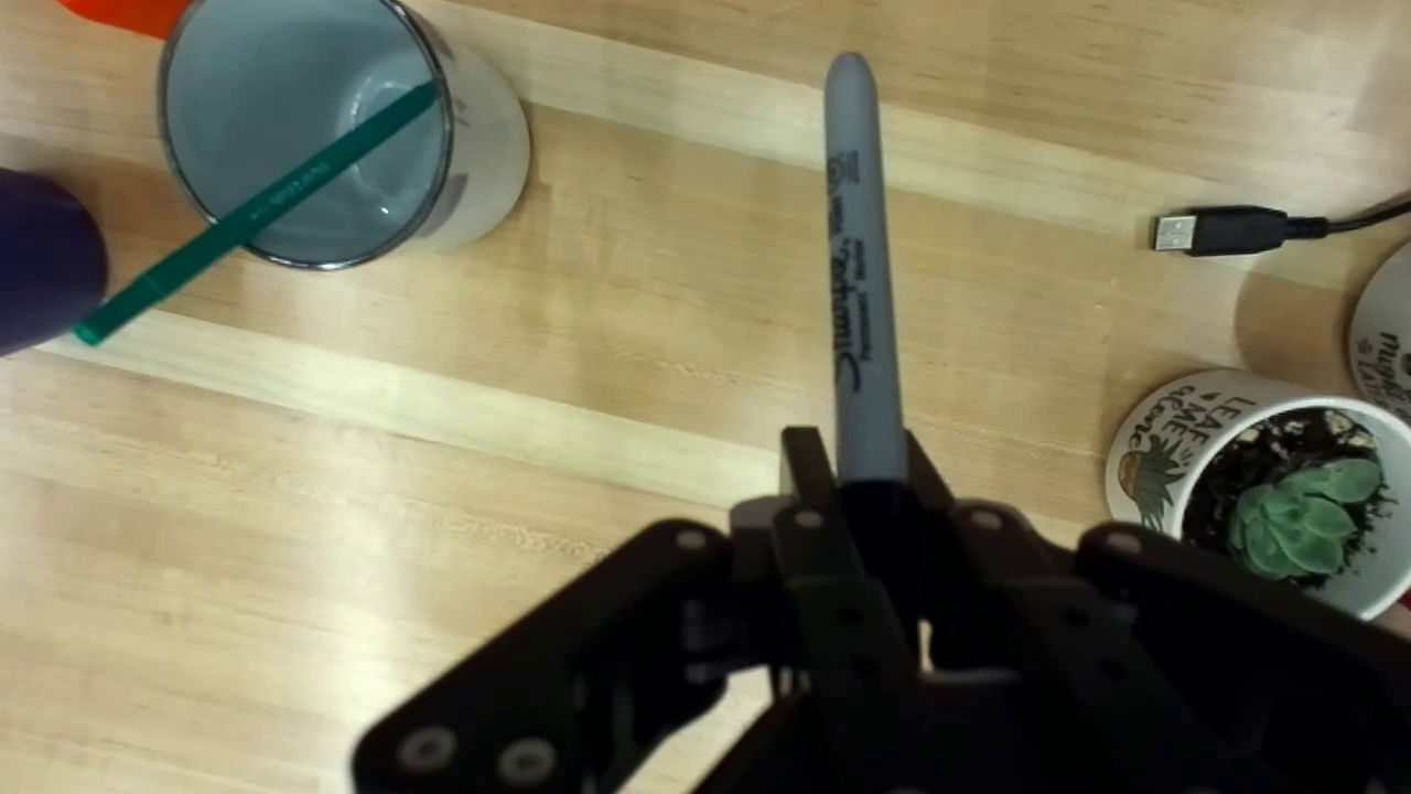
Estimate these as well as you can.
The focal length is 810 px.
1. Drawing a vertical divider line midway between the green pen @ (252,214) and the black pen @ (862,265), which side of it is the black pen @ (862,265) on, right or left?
Right.
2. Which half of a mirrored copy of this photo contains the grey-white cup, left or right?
Right.
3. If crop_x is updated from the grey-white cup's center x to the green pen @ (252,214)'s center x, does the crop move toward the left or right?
Left.
